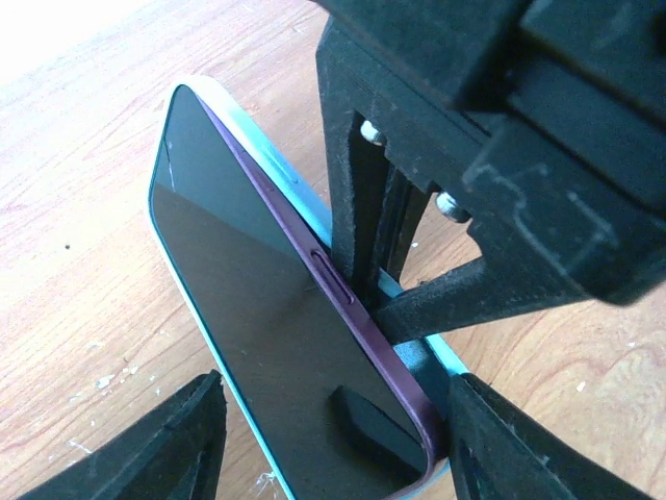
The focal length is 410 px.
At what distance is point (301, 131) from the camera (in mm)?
299

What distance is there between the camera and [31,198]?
312 millimetres

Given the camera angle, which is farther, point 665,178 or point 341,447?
point 341,447

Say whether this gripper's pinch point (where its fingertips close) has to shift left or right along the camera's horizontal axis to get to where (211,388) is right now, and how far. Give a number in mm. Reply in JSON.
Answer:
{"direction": "left", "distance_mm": 25}

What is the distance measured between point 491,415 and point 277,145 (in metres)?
0.257

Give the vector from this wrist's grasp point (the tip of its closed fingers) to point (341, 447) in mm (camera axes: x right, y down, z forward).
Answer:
(2, 19, 17)

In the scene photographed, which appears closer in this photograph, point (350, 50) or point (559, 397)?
point (350, 50)

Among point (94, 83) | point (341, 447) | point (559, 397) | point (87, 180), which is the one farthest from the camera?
point (94, 83)

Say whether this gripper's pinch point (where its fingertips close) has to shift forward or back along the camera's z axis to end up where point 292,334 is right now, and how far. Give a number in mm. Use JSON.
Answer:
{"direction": "forward", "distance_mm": 25}

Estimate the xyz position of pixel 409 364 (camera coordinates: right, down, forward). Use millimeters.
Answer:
(21, 29, 105)

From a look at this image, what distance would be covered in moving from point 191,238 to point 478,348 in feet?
0.458

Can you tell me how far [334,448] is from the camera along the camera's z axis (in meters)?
0.115

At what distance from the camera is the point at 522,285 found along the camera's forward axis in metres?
0.061

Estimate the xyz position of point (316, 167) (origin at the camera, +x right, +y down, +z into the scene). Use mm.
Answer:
(-9, -57, 276)

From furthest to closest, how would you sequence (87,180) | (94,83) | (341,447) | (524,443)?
1. (94,83)
2. (87,180)
3. (341,447)
4. (524,443)

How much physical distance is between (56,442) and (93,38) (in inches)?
16.63

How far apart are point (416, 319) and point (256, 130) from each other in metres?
0.075

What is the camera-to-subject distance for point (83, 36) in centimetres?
44.3

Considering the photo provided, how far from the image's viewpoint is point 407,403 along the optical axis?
3.48 inches

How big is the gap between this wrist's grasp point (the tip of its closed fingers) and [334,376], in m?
0.012

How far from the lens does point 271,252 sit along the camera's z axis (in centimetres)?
12.0

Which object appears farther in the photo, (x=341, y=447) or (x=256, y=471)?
(x=256, y=471)

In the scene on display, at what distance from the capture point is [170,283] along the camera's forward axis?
0.808 ft

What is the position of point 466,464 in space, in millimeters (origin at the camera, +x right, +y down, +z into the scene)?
(23, 35, 67)

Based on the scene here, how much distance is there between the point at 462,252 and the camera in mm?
222

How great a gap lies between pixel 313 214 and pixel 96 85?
0.380 metres

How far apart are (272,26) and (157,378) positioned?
1.089 ft
